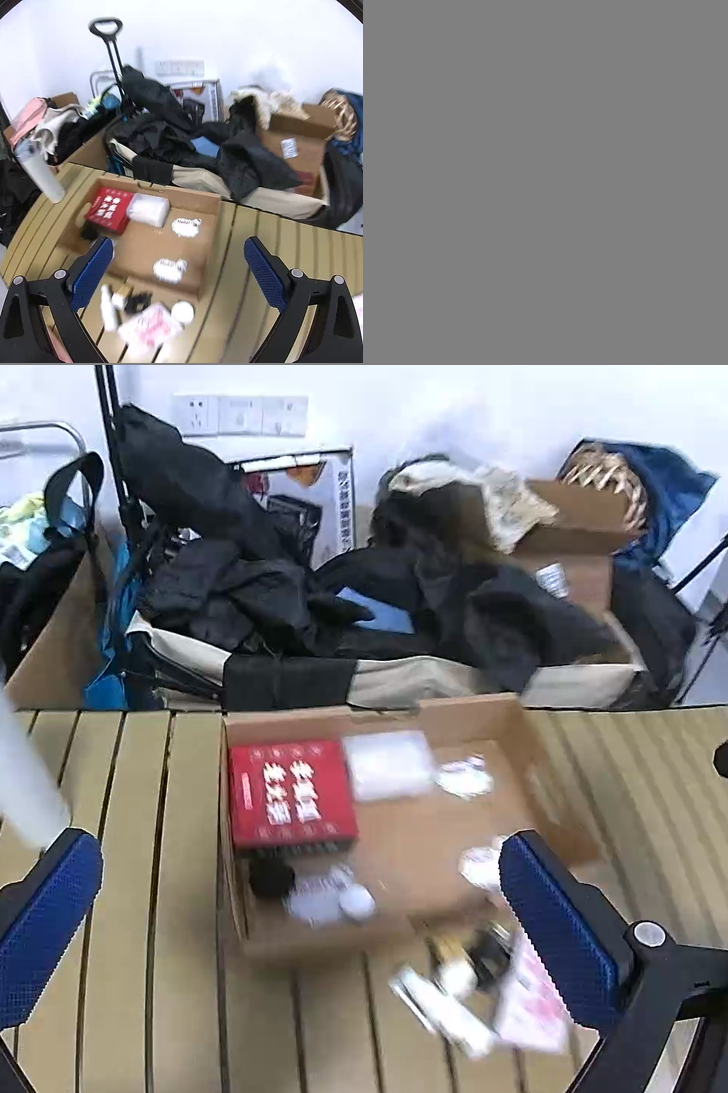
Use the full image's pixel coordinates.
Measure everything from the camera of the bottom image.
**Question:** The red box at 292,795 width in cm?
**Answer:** Looks like 10.7 cm.

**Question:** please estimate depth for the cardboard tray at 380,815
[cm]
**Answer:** Around 42.9 cm.

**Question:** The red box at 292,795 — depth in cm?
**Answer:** 40.4 cm, roughly.

